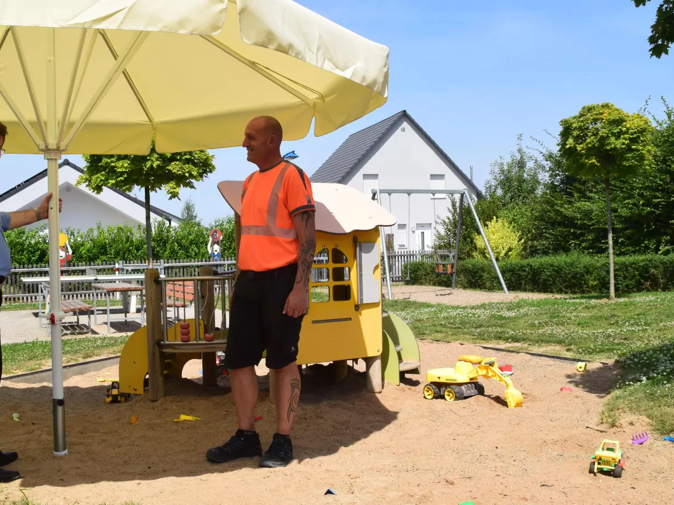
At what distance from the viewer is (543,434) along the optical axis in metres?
4.47

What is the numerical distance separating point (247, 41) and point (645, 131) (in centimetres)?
1385

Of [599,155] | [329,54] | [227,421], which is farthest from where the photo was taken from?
[599,155]

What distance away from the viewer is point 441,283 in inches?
913

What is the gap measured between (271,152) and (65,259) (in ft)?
56.0

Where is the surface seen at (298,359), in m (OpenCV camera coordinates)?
(-0.30, 0.83, 5.26)

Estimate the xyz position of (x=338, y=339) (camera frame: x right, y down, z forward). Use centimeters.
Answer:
(1, 70, 550)

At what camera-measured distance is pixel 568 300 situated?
15.0m

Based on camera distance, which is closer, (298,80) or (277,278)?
(277,278)

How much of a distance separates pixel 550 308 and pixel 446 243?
1217cm

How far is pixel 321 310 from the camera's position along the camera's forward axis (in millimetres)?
5440

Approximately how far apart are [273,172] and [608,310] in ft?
32.7

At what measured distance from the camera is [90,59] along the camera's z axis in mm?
4980

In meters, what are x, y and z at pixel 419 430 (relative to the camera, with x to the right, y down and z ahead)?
(0.56, 1.21, 4.71)

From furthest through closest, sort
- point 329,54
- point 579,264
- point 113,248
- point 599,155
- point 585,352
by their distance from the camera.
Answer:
point 113,248 > point 579,264 > point 599,155 > point 585,352 > point 329,54

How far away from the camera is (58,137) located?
399cm

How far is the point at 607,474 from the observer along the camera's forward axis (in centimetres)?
359

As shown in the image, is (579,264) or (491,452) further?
(579,264)

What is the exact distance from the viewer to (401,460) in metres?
3.94

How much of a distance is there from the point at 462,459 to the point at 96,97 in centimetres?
297

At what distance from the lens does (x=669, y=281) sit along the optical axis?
16.8 metres

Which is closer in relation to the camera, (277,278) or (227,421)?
(277,278)

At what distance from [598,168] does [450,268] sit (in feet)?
21.2
